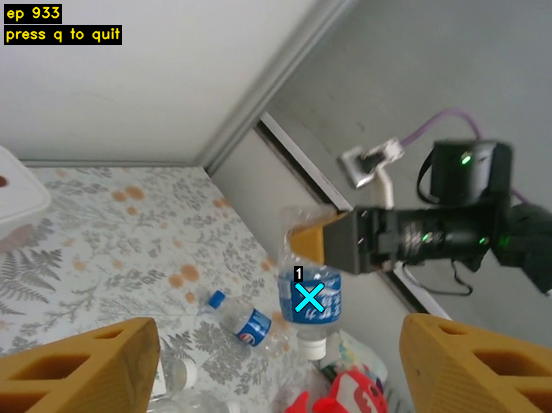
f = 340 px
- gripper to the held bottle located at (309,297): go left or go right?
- Right.
